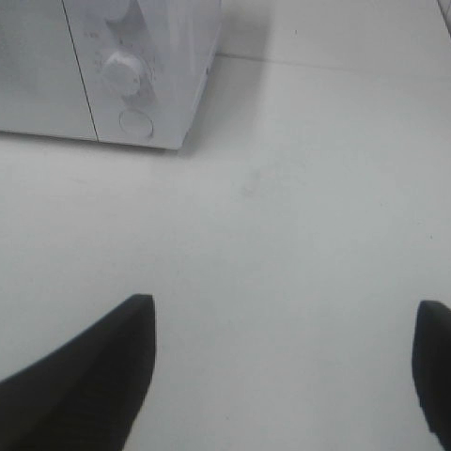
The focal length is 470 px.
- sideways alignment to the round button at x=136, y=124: 15.7 cm to the left
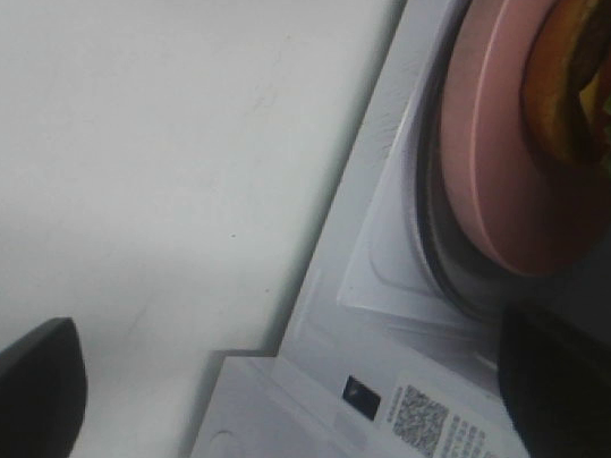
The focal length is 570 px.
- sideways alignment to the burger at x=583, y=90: 15.8 cm to the right
